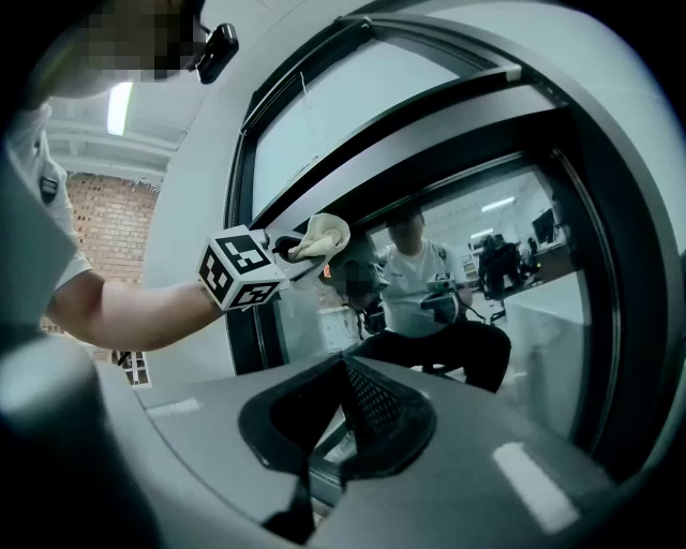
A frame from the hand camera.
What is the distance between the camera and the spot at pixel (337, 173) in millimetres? 248 mm
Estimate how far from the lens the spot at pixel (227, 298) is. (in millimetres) 155 mm
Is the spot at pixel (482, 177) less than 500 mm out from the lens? yes
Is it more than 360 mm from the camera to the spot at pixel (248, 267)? no
